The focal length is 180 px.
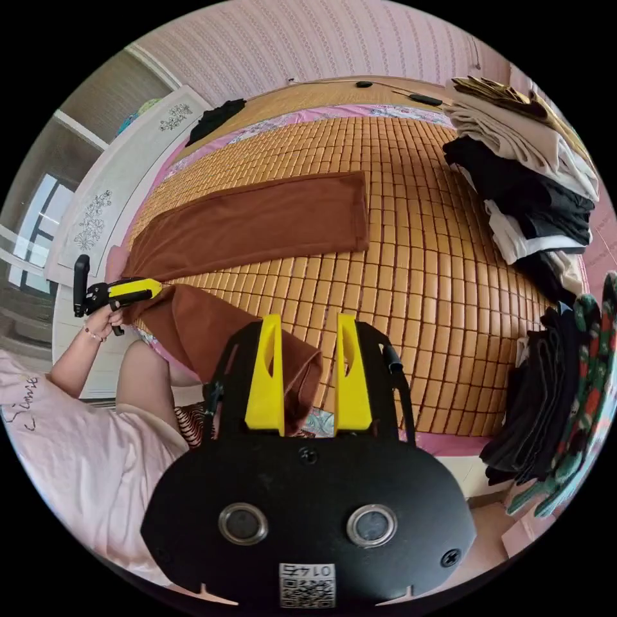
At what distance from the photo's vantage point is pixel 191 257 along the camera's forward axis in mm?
372

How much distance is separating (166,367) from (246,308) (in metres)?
0.407

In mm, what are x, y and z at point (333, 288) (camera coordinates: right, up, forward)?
(33, 41, 263)

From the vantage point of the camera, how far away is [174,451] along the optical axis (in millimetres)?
273

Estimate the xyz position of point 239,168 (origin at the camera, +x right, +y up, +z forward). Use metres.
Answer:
(-0.220, 0.453, 0.421)

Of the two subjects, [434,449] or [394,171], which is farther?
[394,171]

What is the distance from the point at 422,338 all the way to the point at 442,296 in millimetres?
68

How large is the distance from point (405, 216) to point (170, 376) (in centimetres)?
73.7

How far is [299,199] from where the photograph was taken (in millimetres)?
315

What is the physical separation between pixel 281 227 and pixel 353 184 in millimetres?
165

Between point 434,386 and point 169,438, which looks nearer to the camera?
point 434,386

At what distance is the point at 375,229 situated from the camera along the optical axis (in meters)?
0.261

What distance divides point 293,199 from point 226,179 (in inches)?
11.96

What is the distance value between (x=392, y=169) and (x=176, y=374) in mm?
800

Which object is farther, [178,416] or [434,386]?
[178,416]

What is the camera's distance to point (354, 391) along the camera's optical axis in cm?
6.9

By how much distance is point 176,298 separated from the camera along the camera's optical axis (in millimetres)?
299

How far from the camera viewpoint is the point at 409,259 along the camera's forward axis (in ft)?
0.782

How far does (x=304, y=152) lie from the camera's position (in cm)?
35.1

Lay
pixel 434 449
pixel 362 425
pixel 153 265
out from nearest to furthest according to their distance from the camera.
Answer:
pixel 362 425 < pixel 434 449 < pixel 153 265

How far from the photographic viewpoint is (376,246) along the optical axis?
255 mm

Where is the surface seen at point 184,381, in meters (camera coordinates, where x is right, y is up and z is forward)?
(-0.419, -0.217, 0.492)

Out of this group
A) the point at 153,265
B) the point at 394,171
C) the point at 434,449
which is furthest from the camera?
the point at 153,265
